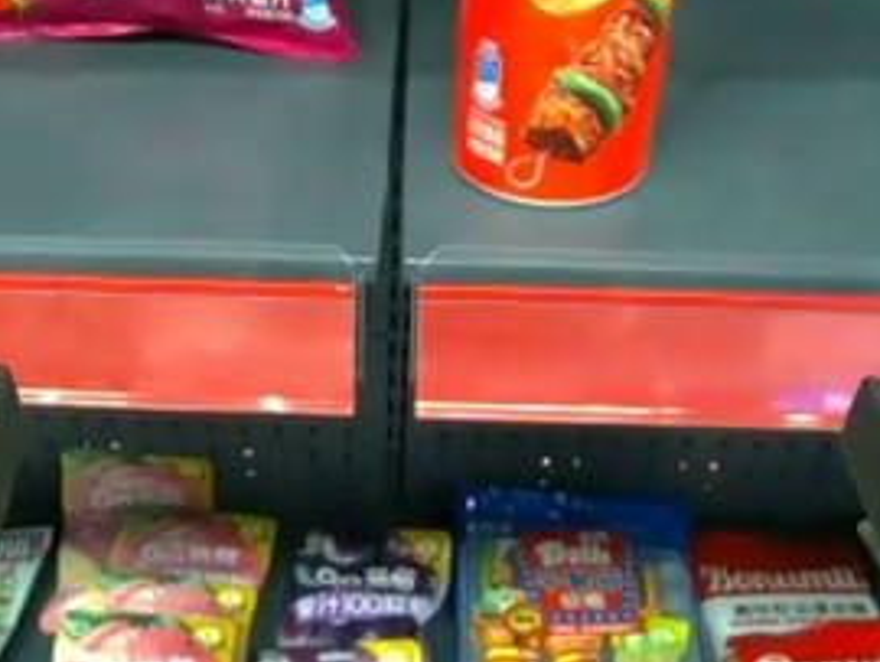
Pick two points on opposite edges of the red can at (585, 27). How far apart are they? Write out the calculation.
Real size ≈ 6.2 cm
Endpoints: (461, 20), (670, 32)
Size in pixels = √((670 − 461)² + (32 − 20)²) = 209 px
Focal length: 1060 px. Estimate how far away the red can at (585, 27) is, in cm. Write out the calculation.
Depth = focal length × real size / size in pixels = 1060 × 6.2 / 209 = 31.4 cm
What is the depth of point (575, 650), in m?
0.660
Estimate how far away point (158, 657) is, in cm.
64.9
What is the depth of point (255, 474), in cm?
77.3
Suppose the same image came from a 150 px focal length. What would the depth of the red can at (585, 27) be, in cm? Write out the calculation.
Depth = focal length × real size / size in pixels = 150 × 6.2 / 209 = 4.4 cm
